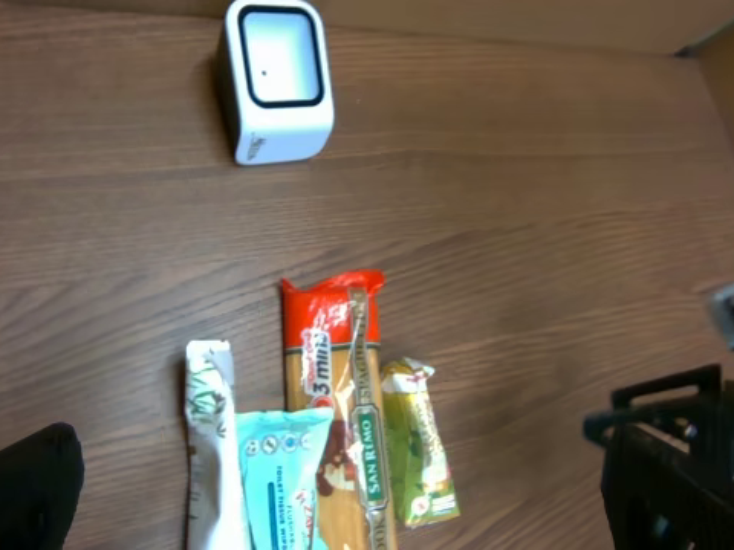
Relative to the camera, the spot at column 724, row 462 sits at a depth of 28.1 cm.
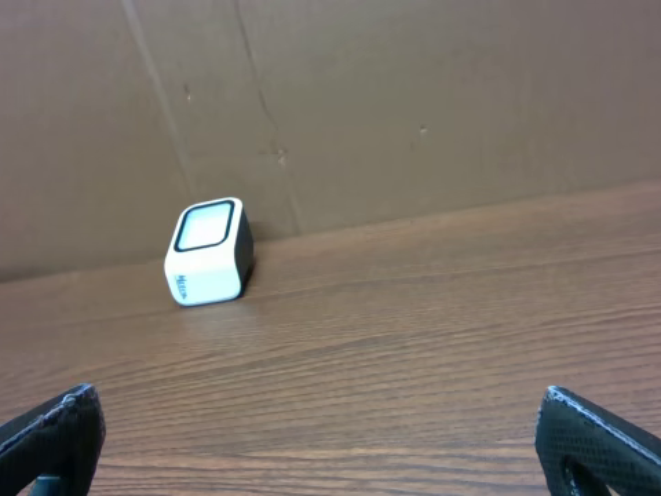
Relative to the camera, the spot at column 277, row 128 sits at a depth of 59.6 cm.
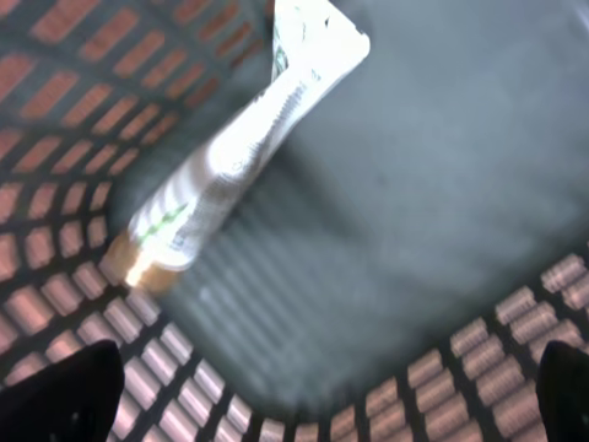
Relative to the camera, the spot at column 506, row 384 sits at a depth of 20.8 cm.
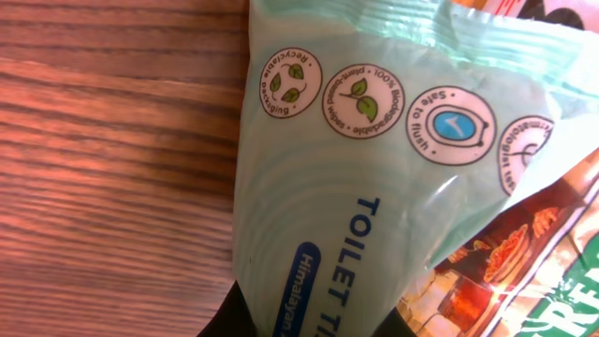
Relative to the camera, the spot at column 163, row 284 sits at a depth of 11.3 cm.
